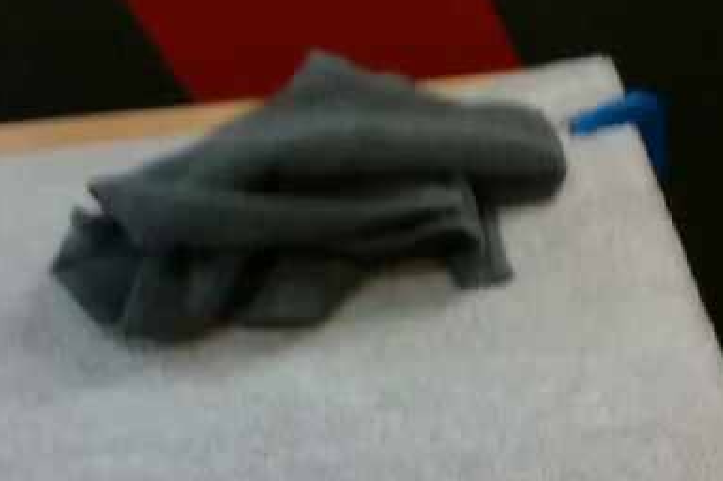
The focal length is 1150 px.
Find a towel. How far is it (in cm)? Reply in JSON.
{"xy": [304, 206], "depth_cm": 54.9}
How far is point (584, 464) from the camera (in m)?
0.48
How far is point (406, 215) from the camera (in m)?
0.56
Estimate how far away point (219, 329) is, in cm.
57.4
